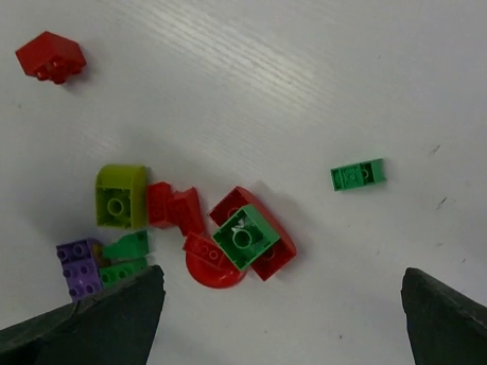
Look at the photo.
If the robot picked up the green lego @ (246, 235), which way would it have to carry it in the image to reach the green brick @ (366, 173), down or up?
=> up
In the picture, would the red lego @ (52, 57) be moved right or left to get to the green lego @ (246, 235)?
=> right
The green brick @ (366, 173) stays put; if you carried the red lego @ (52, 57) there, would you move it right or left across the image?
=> right
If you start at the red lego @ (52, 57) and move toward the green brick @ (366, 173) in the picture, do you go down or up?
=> down
